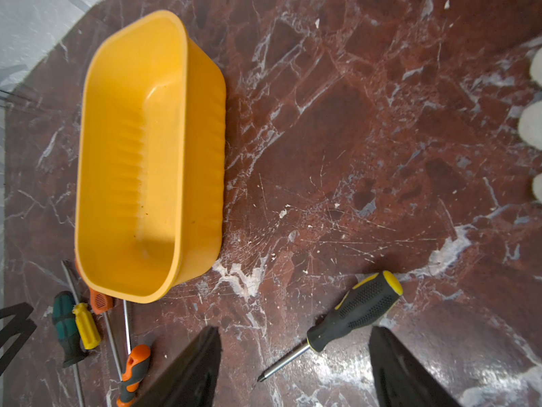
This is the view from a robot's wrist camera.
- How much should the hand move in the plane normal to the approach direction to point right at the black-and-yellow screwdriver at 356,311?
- right: 44 mm, down: 48 mm
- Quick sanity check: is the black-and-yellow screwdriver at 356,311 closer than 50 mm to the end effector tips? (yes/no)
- no
